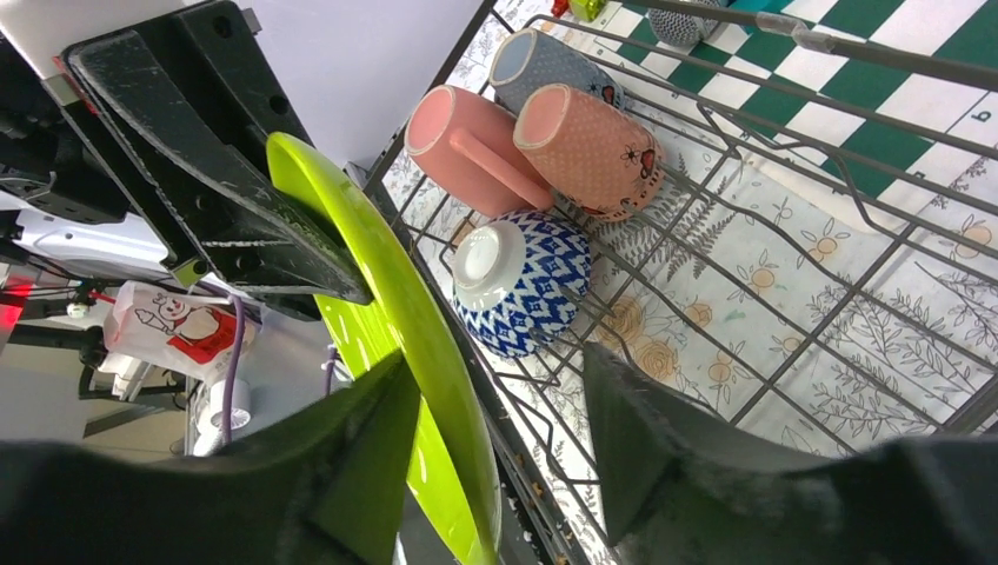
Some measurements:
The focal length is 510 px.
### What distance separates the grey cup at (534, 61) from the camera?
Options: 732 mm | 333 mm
333 mm

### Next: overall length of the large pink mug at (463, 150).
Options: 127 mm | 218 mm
127 mm

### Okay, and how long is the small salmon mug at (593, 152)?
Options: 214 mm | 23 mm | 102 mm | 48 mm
102 mm

